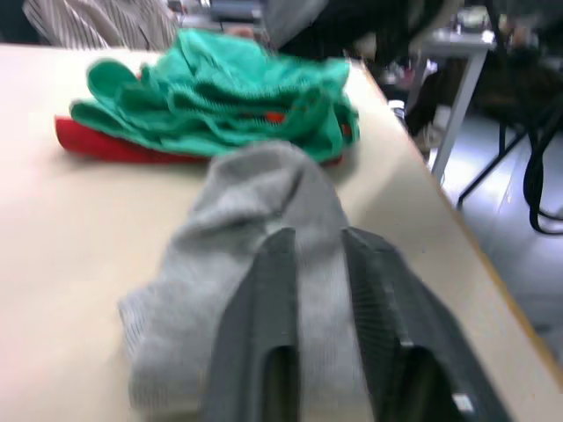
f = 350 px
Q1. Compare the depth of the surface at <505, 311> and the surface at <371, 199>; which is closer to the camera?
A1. The surface at <505, 311>

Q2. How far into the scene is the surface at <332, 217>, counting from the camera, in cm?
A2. 13.5 cm

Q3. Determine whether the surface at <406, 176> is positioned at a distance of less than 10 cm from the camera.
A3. Nope

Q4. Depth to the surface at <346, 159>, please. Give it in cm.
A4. 29.7 cm

